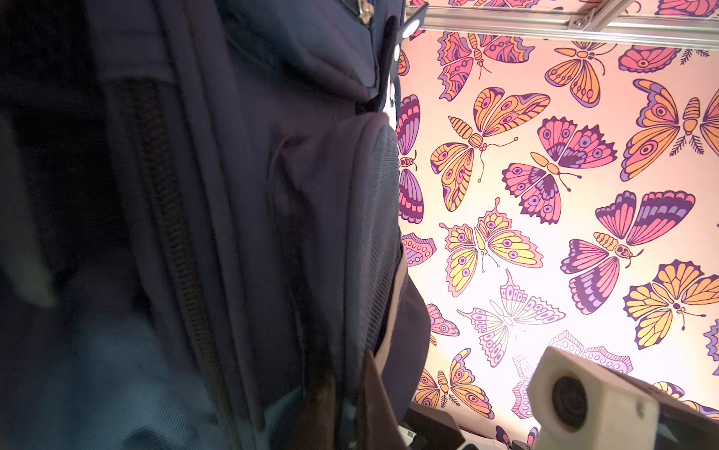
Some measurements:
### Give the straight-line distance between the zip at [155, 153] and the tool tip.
8.5 centimetres

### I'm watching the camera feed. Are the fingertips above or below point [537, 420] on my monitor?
above

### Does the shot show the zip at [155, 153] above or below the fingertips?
above

